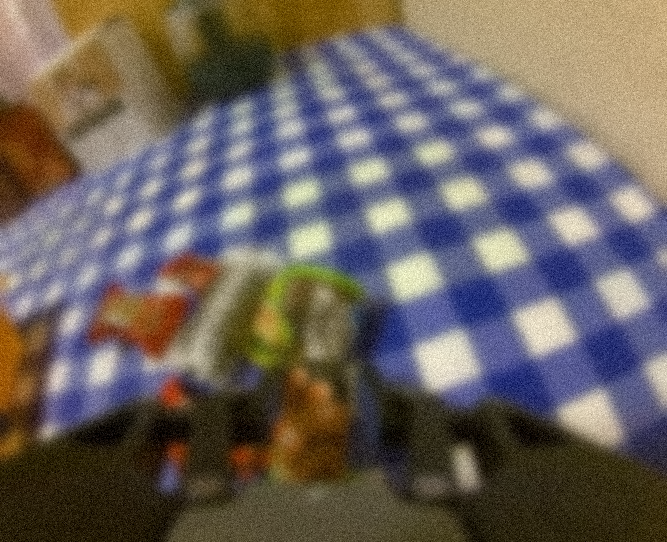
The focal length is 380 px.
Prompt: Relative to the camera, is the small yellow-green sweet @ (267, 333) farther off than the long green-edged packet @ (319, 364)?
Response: yes

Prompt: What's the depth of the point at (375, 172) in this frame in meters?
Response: 0.290 m

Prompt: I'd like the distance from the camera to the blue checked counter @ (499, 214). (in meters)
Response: 0.231 m

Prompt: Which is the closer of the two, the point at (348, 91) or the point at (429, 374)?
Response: the point at (429, 374)

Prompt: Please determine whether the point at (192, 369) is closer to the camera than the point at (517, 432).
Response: no

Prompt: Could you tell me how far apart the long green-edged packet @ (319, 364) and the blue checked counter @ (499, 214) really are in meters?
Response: 0.160 m

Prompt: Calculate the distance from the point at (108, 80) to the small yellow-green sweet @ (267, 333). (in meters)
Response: 0.413 m

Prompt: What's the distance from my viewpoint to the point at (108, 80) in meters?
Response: 0.384 m

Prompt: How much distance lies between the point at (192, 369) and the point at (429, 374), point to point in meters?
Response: 0.123 m

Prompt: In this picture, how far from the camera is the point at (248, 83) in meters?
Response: 0.468 m

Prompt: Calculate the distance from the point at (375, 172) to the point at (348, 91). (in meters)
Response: 0.168 m

